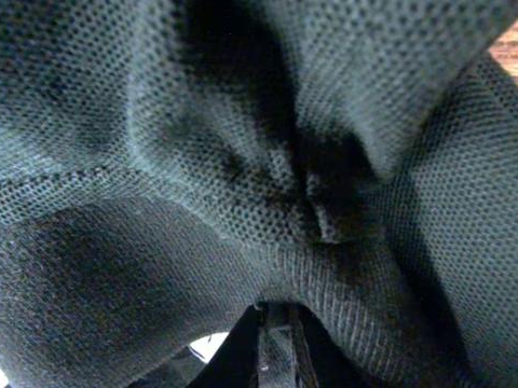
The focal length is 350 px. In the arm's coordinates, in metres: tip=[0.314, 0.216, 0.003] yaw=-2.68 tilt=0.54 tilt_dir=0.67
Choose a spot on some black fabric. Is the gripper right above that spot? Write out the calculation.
Black fabric: pixel (214, 156)
Going straight down, the gripper lands at: (278, 321)
Offset right in the image ≈ -0.015 m
Offset up in the image ≈ 0.046 m
Image right, in the arm's axes = (cos(yaw), sin(yaw)) = (cos(-2.68), sin(-2.68)) = (-0.895, -0.445)
Image up, in the arm's axes = (-sin(yaw), cos(yaw)) = (0.445, -0.895)
Move = offset right × image right + offset up × image up = -0.015 × (-0.895, -0.445) + 0.046 × (0.445, -0.895) = (0.034, -0.034) m
Target = tip + move = (0.314, 0.216) + (0.034, -0.034) = (0.348, 0.182) m
Distance to move = √(0.034² + (-0.034)²) = 0.048 m
Lined up (within 0.02 m)? 0.048 ≥ 0.02, so no
